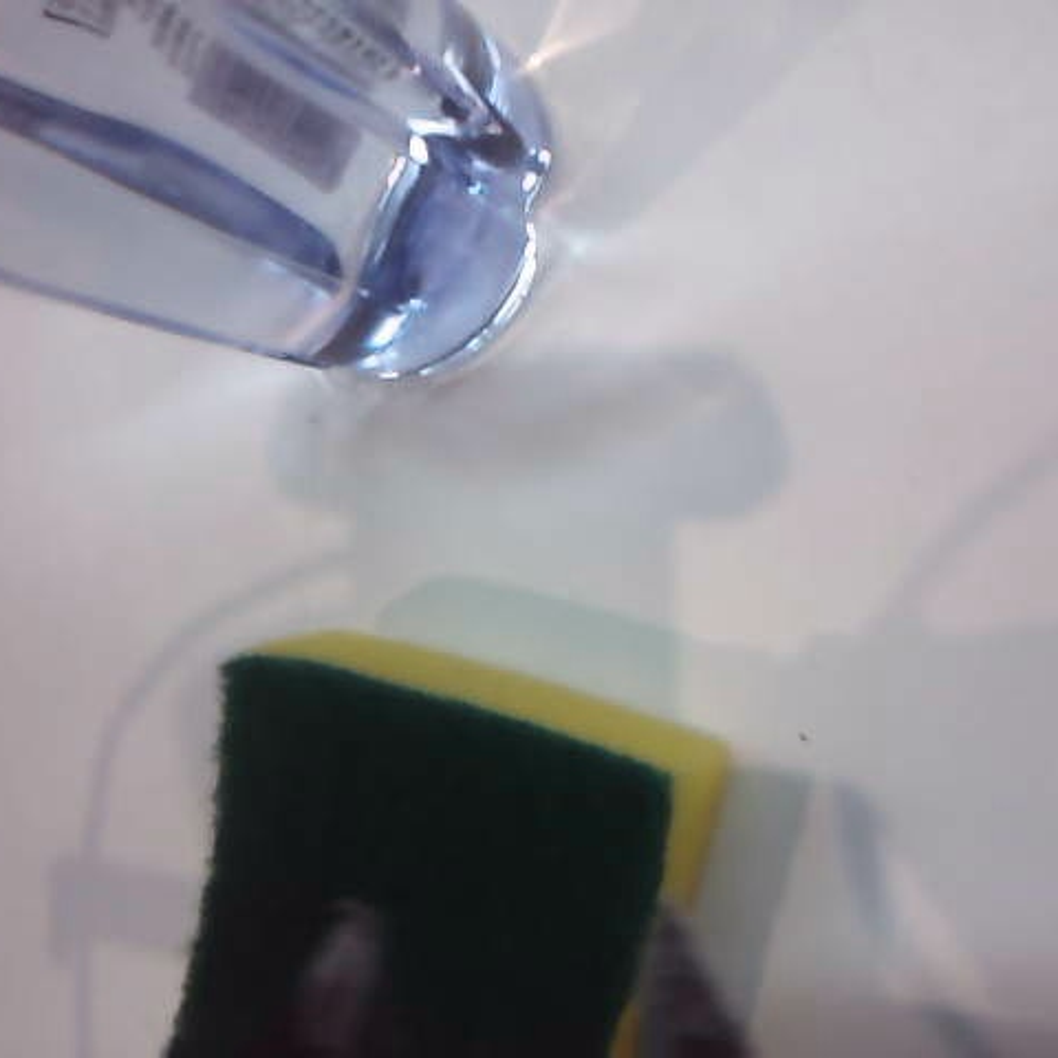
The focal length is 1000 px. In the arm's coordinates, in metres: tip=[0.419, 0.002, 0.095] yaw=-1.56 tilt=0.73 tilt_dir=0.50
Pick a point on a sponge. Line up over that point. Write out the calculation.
Sponge: pixel (452, 862)
Going straight down, the gripper lands at: (647, 844)
Offset right in the picture ~ -0.027 m
Offset up in the picture ~ -0.006 m
Picture right, in the arm's axes = (cos(yaw), sin(yaw)) = (cos(-1.56), sin(-1.56)) = (0.011, -1.000)
Picture up, in the arm's axes = (-sin(yaw), cos(yaw)) = (1.000, 0.011)
Move = offset right * picture right + offset up * picture up = -0.027 * (0.011, -1.000) + (-0.006) * (1.000, 0.011) = (-0.006, 0.027) m
Goal = tip + move = (0.419, 0.002) + (-0.006, 0.027) = (0.413, 0.029) m
Distance to move = sqrt((-0.006)**2 + 0.027**2) = 0.028 m
Lined up to begin with (within 0.02 m)? 0.028 >= 0.02, so no
